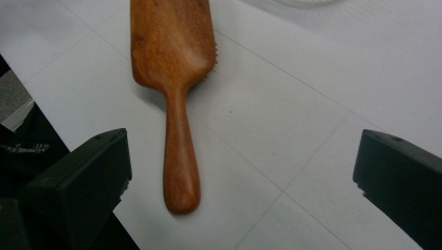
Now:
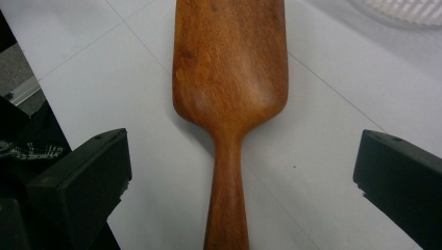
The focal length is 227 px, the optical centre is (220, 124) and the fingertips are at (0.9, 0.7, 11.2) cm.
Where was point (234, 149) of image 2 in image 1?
[179, 98]
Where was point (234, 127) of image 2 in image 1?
[176, 82]
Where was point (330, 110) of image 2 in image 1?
[257, 70]
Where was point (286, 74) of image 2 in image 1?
[212, 42]
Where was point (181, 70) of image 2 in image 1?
[136, 50]
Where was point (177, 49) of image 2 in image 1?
[132, 36]
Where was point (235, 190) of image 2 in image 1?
[182, 128]
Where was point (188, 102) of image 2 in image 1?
[142, 71]
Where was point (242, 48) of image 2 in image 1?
[178, 27]
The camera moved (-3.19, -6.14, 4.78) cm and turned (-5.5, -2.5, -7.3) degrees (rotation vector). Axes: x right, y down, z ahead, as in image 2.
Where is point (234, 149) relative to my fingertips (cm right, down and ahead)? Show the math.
Match in image 1: (179, 98)
Lens distortion: small
Without the rotation = (179, 98) rotated by (5.5, 2.5, 7.3) degrees = (194, 71)
Shift in y = 71 - 149 = -78 px
Pixels from centre = 71 - 124 = -53 px
Depth = (focal length * move down - pixels from centre * move ahead) / shift = (227 * (-6.14) - (-53) * 4.78) / (-78) = (-1393.78 - (-253.34)) / (-78) = -1140.44 / (-78) = 14.6 cm
Right of the camera = (x - centre x) * depth / focal length = (234 - 220) * 14.6 / 227 = 0.9 cm
Down from the camera = (y - centre y) * depth / focal length = (149 - 124) * 14.6 / 227 = 1.6 cm
From the fingertips = (right, down, depth) - fingertips = (0.9, 1.6, 14.6) - (0.9, 0.7, 11.2) = (0.0, 0.9, 3.4) cm
Between the fingers? no
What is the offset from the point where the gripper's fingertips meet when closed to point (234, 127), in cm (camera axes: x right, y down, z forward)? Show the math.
Match in image 1: (176, 82)
Lens distortion: small
Without the rotation = (176, 82) rotated by (5.5, 2.5, 7.3) degrees = (192, 55)
Shift in y = 55 - 127 = -72 px
Pixels from centre = 55 - 124 = -69 px
Depth = (focal length * move down - pixels from centre * move ahead) / shift = (227 * (-6.14) - (-69) * 4.78) / (-72) = (-1393.78 - (-329.82)) / (-72) = -1063.96 / (-72) = 14.8 cm
Right of the camera = (x - centre x) * depth / focal length = (234 - 220) * 14.8 / 227 = 0.9 cm
Down from the camera = (y - centre y) * depth / focal length = (127 - 124) * 14.8 / 227 = 0.2 cm
From the fingertips = (right, down, depth) - fingertips = (0.9, 0.2, 14.8) - (0.9, 0.7, 11.2) = (0.0, -0.5, 3.6) cm
Between the fingers? no
